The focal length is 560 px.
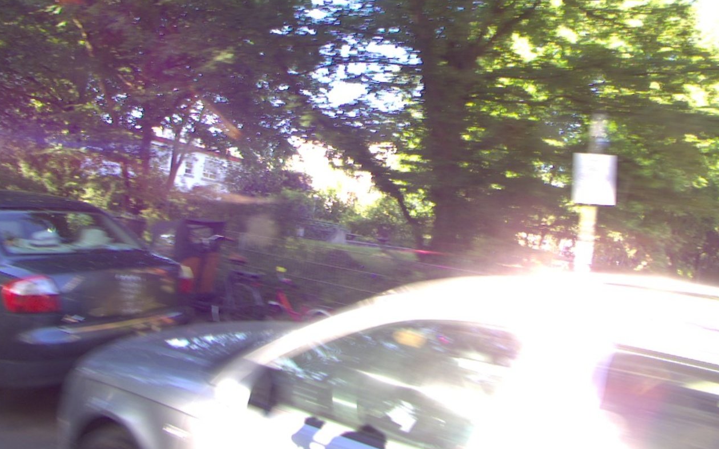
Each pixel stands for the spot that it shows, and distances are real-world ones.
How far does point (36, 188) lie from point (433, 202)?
1024 centimetres

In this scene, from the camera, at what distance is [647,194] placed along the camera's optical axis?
24.4 ft

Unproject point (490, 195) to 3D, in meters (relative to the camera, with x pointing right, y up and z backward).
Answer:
(1.91, 0.40, -8.39)

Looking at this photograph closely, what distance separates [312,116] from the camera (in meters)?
9.46

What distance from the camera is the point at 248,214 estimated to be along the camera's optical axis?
1055cm

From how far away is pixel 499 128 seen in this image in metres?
8.61

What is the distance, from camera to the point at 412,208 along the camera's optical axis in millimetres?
9365

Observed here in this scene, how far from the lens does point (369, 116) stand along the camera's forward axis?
421 inches

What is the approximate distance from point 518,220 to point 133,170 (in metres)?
8.51

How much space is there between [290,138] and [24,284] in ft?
34.3

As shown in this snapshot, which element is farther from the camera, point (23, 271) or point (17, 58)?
point (17, 58)

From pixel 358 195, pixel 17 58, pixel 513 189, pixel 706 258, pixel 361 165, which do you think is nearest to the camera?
pixel 513 189

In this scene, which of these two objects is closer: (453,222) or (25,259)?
(25,259)

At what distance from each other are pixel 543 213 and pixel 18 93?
18.5m

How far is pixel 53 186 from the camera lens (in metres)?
12.9

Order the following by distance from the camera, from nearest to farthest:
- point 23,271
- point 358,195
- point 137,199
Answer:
point 23,271
point 137,199
point 358,195

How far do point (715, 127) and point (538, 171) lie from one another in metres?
1.99

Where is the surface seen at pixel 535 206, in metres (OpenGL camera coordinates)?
(2.54, 0.25, -8.36)

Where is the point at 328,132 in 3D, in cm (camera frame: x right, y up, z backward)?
(-54, 148, -940)

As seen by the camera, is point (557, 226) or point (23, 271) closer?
point (23, 271)

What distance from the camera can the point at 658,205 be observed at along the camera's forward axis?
7.12 m

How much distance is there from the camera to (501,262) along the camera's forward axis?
6.02 m

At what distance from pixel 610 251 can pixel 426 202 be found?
3.21 meters
